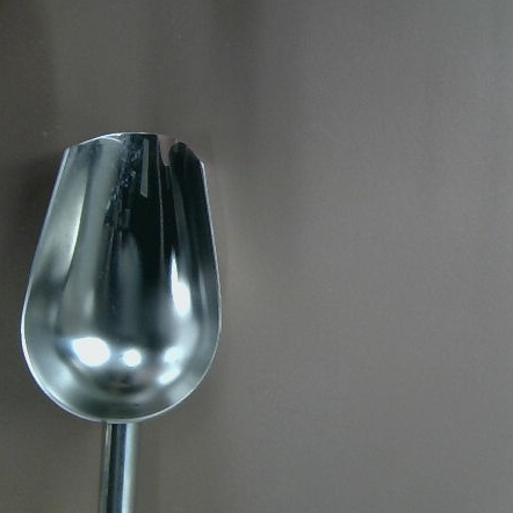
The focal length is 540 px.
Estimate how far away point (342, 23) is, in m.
0.290
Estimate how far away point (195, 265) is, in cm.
28.2
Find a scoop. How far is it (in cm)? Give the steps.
Pixel: (120, 319)
Endpoints: (24, 311), (215, 350)
Size in the image = √((215 - 24)² + (350 - 311)²) = 195 px
True size ≈ 9.6 cm
Distance = focal length × true size / size in the image = 540 × 9.6 / 195 = 26.6 cm
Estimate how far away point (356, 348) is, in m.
0.322
